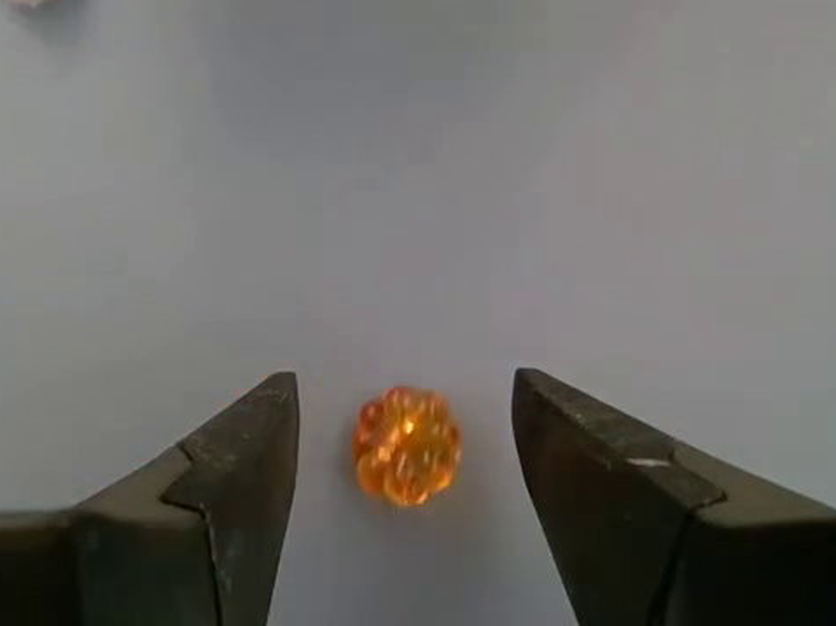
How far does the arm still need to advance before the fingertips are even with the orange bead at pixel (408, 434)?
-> 8 mm
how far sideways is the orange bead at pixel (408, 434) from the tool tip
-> 3 mm to the right
